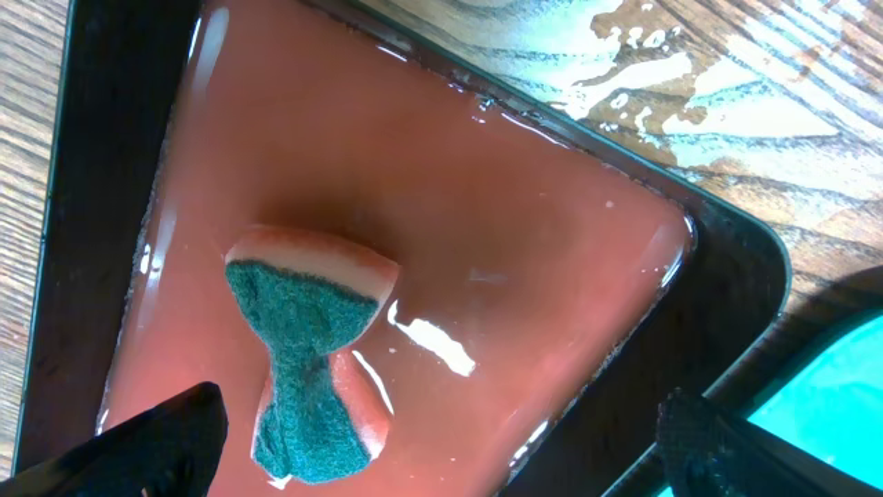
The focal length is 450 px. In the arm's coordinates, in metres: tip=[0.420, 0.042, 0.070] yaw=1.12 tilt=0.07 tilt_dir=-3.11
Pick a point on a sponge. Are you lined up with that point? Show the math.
Sponge: pixel (311, 282)
Spot straight below the gripper: (448, 265)
Error right in the image ≈ -0.042 m
Error up in the image ≈ 0.004 m
Image right, in the arm's axes = (cos(yaw), sin(yaw)) = (cos(1.12), sin(1.12)) = (0.436, 0.900)
Image up, in the arm's axes = (-sin(yaw), cos(yaw)) = (-0.900, 0.436)
Move = error right * image right + error up * image up = -0.042 * (0.436, 0.900) + 0.004 * (-0.900, 0.436) = (-0.022, -0.036) m
Target = tip + move = (0.420, 0.042) + (-0.022, -0.036) = (0.398, 0.006) m
Length of the move = sqrt((-0.022)^2 + (-0.036)^2) = 0.042 m
Lined up (within 0.02 m)? 0.042 >= 0.02, so no
